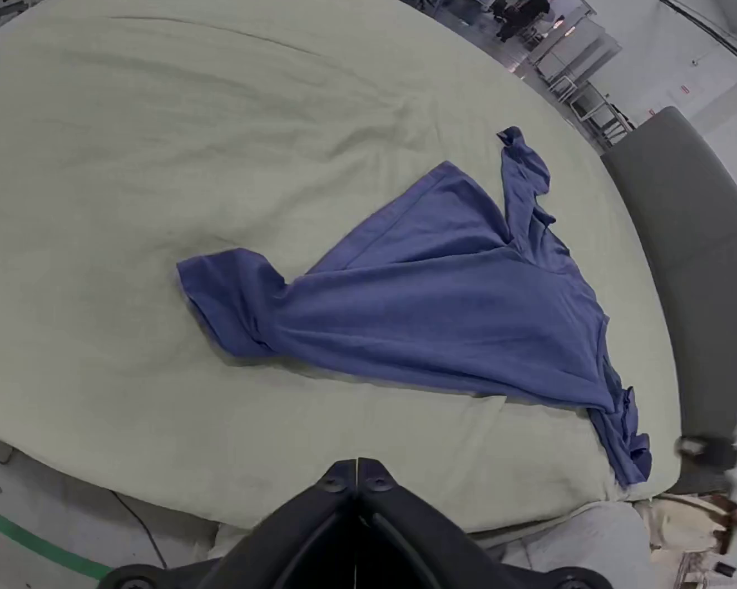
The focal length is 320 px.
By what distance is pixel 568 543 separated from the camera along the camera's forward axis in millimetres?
237

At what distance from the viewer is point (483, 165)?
1.516 feet

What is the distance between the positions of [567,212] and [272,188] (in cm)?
60.0

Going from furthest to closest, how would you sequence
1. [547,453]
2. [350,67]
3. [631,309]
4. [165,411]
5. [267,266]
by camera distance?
[631,309]
[350,67]
[547,453]
[267,266]
[165,411]

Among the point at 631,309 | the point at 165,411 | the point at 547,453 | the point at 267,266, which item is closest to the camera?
the point at 165,411

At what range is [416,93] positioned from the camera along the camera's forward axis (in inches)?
18.77

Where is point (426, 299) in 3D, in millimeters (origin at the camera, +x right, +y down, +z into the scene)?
(53, 4, 287)

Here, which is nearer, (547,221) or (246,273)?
(246,273)

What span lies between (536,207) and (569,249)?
0.109 metres

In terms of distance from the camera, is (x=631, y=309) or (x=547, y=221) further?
(x=631, y=309)

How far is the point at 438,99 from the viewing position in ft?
1.660

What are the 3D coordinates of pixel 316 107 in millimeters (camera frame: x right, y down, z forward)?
(-60, -229, 341)

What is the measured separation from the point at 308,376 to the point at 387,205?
0.191 m

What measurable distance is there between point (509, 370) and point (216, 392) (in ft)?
0.901

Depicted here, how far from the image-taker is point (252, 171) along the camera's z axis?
26.2 cm

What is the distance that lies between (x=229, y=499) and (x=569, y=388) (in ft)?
1.309

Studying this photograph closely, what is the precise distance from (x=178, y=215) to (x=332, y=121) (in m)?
0.218

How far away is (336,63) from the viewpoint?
0.413 metres

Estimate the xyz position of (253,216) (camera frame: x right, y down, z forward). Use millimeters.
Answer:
(-93, -65, 245)

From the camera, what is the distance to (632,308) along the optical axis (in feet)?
1.996

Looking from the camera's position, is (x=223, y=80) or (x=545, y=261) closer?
(x=223, y=80)

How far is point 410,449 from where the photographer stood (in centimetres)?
22.1

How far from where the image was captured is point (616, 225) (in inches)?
31.57
